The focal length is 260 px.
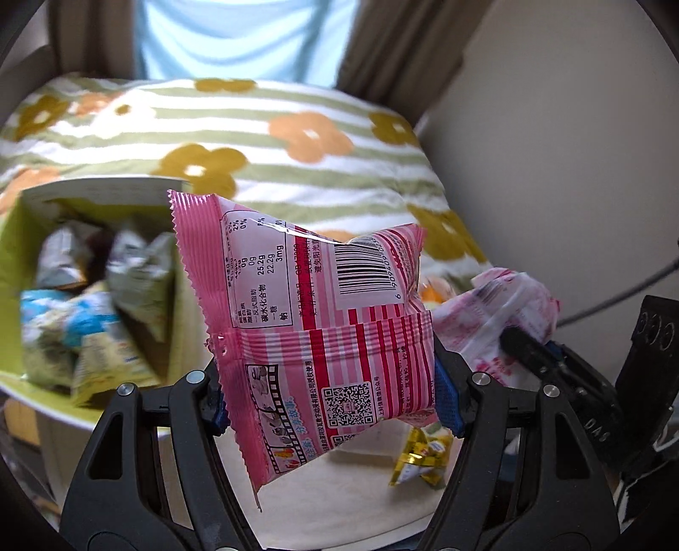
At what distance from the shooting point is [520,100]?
2.131 feet

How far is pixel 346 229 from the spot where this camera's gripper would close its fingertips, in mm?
510

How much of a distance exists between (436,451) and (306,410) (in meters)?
0.290

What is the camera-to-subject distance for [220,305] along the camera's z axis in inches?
2.98

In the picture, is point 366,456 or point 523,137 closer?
point 366,456

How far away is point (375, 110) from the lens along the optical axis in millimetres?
1050

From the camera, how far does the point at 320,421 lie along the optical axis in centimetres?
7.3

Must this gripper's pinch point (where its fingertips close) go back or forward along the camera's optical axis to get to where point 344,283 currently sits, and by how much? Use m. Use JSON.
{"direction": "back", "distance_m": 0.046}

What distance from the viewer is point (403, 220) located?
69.5cm

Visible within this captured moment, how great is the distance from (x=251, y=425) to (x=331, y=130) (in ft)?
3.107

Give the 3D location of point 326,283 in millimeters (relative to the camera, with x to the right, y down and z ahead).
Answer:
(-4, 8, 84)

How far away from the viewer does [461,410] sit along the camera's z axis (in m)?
0.063

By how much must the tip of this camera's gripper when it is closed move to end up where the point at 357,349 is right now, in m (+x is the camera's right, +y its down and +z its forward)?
(0.006, -0.006, -0.052)

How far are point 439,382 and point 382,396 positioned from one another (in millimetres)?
21

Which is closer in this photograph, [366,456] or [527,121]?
[366,456]

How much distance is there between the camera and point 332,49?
40.60 inches

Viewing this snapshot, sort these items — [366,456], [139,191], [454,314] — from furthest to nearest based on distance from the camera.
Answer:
[366,456]
[139,191]
[454,314]

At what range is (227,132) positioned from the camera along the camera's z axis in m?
0.710

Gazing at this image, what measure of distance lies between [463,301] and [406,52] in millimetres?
1269

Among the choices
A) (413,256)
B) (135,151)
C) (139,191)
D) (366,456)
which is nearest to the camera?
(413,256)

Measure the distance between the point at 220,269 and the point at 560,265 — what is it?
859 millimetres

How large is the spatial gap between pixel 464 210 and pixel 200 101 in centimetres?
113.0

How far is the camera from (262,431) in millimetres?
71

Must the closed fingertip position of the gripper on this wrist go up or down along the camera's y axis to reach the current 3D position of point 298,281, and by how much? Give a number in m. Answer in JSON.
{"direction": "up", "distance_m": 0.027}

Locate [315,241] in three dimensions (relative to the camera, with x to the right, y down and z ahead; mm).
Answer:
(-8, -6, 88)

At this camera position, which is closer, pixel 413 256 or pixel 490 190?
pixel 413 256

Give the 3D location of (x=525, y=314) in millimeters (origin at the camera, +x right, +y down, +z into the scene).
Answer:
(127, 38, 142)
